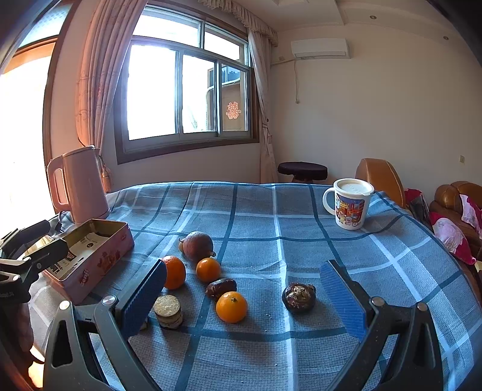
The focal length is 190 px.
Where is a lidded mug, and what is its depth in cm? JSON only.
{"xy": [349, 204], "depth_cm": 34.5}
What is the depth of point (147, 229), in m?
0.390
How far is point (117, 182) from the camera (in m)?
1.059
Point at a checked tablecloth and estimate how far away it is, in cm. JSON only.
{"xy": [271, 210], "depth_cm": 45.6}
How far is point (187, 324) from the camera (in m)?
0.178
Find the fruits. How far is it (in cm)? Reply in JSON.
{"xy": [207, 270], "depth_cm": 23.8}
